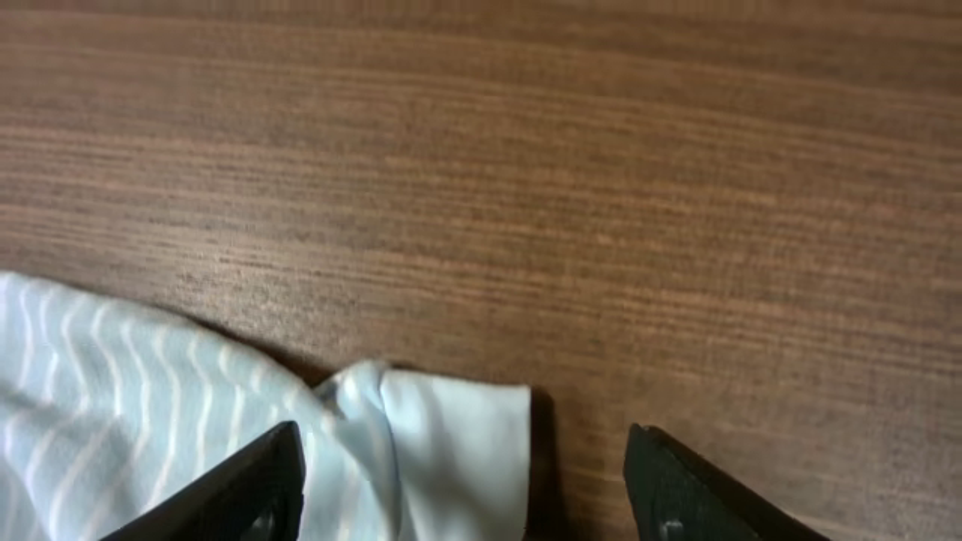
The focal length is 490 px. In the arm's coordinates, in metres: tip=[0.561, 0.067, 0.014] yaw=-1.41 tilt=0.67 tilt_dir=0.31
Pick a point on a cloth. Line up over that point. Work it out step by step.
Cloth: pixel (139, 397)
Going straight down, the gripper lands at: (486, 436)
Gap right in the picture ≈ -0.095 m
Gap up in the picture ≈ 0.007 m
Picture right, in the arm's axes = (cos(yaw), sin(yaw)) = (cos(-1.41), sin(-1.41)) = (0.160, -0.987)
Picture up, in the arm's axes = (-sin(yaw), cos(yaw)) = (0.987, 0.160)
Move = gap right * picture right + gap up * picture up = -0.095 * (0.160, -0.987) + 0.007 * (0.987, 0.160) = (-0.008, 0.095) m
Goal = tip + move = (0.561, 0.067) + (-0.008, 0.095) = (0.553, 0.162) m
Distance to move = sqrt((-0.008)^2 + 0.095^2) = 0.095 m
Already lined up (within 0.02 m)? 0.095 >= 0.02, so no
